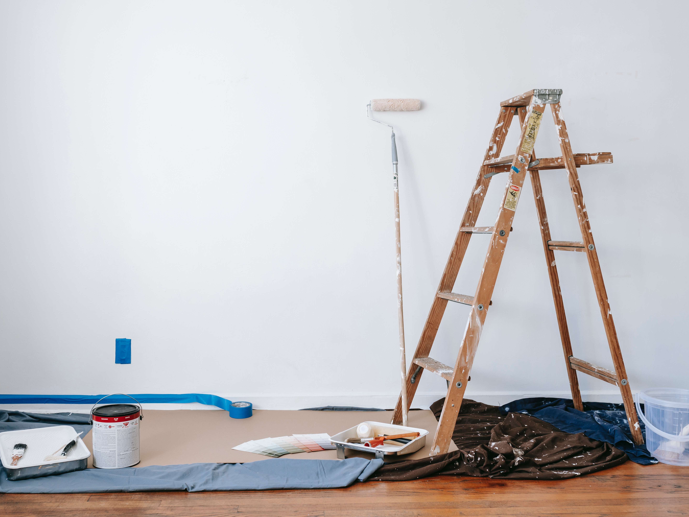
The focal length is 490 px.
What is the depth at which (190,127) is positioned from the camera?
7.83ft

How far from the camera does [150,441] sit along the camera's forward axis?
78.7 inches

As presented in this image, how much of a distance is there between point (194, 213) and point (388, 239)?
0.96m

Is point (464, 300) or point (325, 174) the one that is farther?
point (325, 174)

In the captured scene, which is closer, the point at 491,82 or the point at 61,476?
the point at 61,476

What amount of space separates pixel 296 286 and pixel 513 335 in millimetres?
1108

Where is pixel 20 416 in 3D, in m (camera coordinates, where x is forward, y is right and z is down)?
(2.21, -1.48, 0.72)

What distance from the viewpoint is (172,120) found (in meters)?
2.38

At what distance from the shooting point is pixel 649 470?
1.82 m

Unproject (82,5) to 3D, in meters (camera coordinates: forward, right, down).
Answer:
(2.33, -1.26, -1.21)

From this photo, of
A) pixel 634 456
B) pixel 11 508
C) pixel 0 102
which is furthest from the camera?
pixel 0 102

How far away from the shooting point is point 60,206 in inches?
93.3

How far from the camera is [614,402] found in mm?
2509

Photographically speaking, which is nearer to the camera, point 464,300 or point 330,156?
point 464,300

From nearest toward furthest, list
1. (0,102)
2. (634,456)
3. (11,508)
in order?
(11,508) < (634,456) < (0,102)

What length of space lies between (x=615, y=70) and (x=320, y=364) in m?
2.05

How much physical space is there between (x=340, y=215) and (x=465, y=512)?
4.59ft

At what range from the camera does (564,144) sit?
1984 mm

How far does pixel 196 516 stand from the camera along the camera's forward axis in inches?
56.7

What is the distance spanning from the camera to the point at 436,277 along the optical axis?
8.05ft

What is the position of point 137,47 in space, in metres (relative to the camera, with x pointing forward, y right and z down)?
(2.36, -1.00, -1.02)

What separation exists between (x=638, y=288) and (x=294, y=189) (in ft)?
5.86

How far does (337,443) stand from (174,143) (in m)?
1.59
